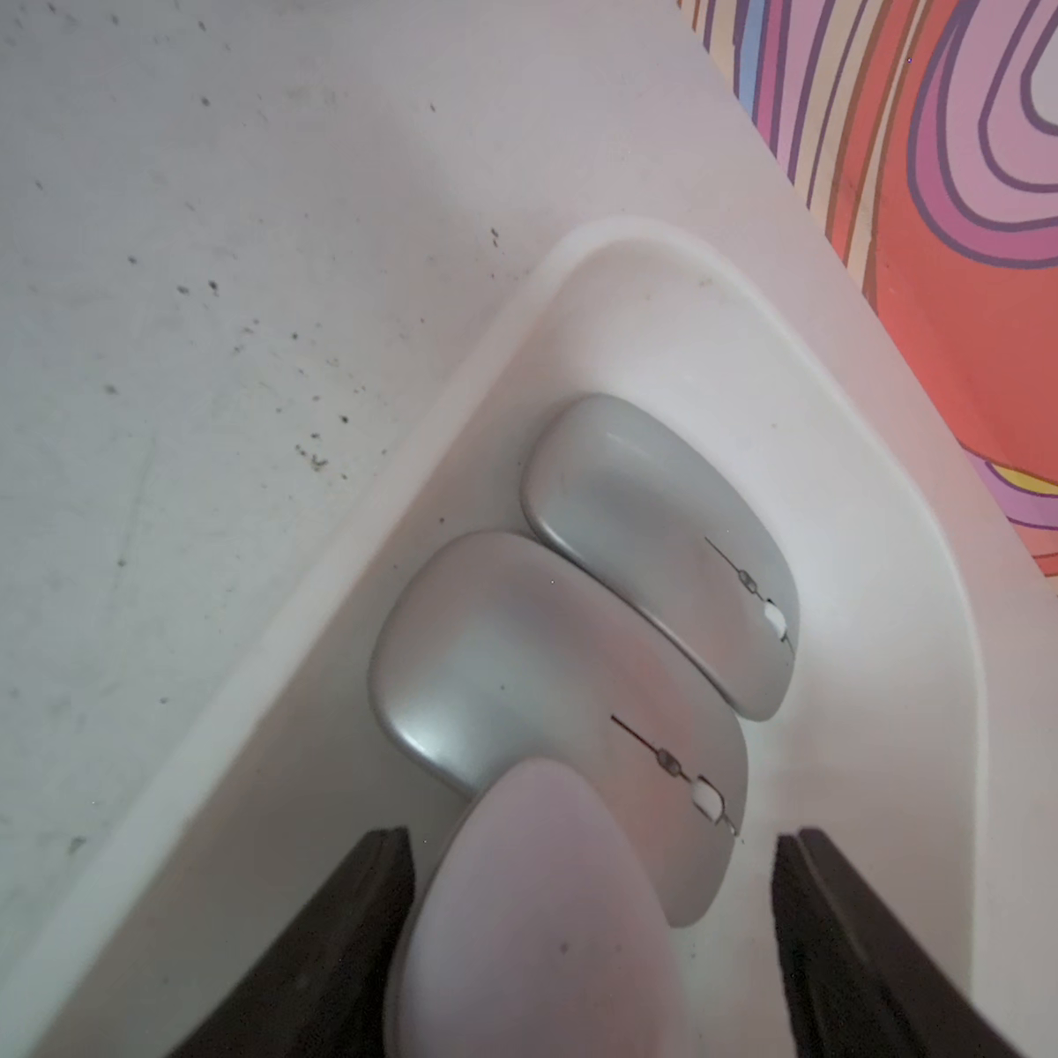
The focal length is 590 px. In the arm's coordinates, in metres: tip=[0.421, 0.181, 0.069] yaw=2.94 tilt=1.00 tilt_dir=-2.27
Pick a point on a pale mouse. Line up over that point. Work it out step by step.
Pale mouse: pixel (531, 918)
Spot straight below the gripper: (461, 836)
Gap right in the image: about -0.016 m (measured parallel to the ground, though from here the point appears right of the landing spot)
Gap up in the image: about -0.004 m
Image right, in the arm's axes = (cos(yaw), sin(yaw)) = (cos(2.94), sin(2.94)) = (-0.980, 0.200)
Image up, in the arm's axes = (-sin(yaw), cos(yaw)) = (-0.200, -0.980)
Move = gap right * image right + gap up * image up = -0.016 * (-0.980, 0.200) + (-0.004) * (-0.200, -0.980) = (0.016, 0.001) m
Target = tip + move = (0.421, 0.181) + (0.016, 0.001) = (0.437, 0.182) m
Distance to move = sqrt(0.016^2 + 0.001^2) = 0.016 m
Lined up to begin with (within 0.02 m)? 0.016 < 0.02, so yes
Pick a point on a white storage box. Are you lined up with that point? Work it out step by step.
White storage box: pixel (612, 265)
Spot straight below the gripper: (461, 836)
Gap right in the image: about 0.000 m
Gap up in the image: about 0.117 m
Image right, in the arm's axes = (cos(yaw), sin(yaw)) = (cos(2.94), sin(2.94)) = (-0.980, 0.200)
Image up, in the arm's axes = (-sin(yaw), cos(yaw)) = (-0.200, -0.980)
Move = gap right * image right + gap up * image up = 0.000 * (-0.980, 0.200) + 0.117 * (-0.200, -0.980) = (-0.023, -0.115) m
Target = tip + move = (0.421, 0.181) + (-0.023, -0.115) = (0.398, 0.066) m
Distance to move = sqrt((-0.023)^2 + (-0.115)^2) = 0.117 m
Lined up (within 0.02 m)? 0.117 >= 0.02, so no
